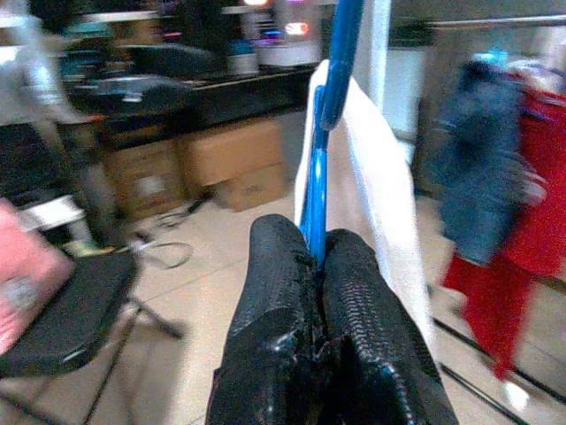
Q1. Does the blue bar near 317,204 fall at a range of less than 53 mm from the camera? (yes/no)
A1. no

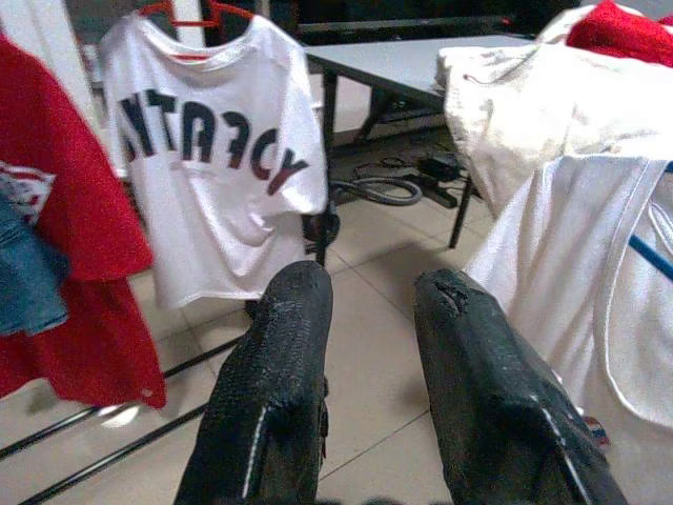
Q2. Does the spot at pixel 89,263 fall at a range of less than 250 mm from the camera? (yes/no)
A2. no

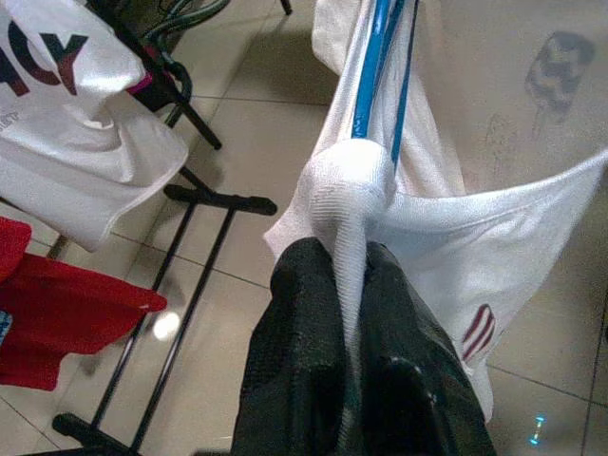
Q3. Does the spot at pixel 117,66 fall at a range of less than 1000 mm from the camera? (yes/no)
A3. yes

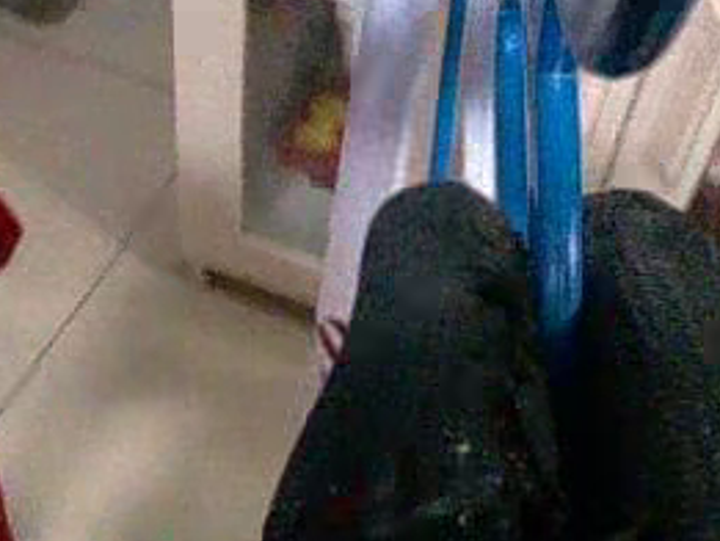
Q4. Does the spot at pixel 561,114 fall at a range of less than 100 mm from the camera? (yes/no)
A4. yes

